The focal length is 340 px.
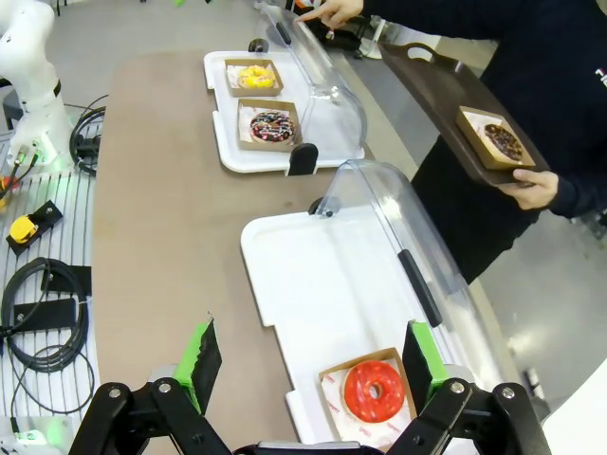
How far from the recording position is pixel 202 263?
0.531 m

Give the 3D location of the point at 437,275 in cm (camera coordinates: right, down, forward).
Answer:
(15.8, 4.8, 38.5)

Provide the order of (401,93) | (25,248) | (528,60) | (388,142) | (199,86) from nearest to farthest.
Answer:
(528,60)
(25,248)
(199,86)
(388,142)
(401,93)

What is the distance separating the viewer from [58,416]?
440 millimetres

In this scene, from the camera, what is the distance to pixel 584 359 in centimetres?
171.7

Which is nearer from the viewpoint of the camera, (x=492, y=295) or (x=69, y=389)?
(x=69, y=389)

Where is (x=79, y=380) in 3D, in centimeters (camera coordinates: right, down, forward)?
(-41.3, 26.8, 49.6)

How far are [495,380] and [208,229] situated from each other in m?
0.486

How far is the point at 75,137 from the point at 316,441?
0.876 metres

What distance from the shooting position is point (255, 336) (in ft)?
1.602

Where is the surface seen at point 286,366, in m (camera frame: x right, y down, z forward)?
(-0.024, 0.186, 0.461)

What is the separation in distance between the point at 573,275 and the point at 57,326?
3.063 m

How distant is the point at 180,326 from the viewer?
46.9 cm

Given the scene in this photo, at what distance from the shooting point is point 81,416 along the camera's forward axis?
460mm

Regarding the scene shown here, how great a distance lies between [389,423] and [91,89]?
2517mm

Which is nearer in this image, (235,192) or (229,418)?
(229,418)

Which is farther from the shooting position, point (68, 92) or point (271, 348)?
point (68, 92)

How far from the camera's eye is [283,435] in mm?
418

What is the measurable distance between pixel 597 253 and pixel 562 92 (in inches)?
119.62

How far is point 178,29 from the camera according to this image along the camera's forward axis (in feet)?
8.325

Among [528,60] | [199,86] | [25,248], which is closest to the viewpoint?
[528,60]

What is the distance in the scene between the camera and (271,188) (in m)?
0.644

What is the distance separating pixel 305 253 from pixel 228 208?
0.526ft
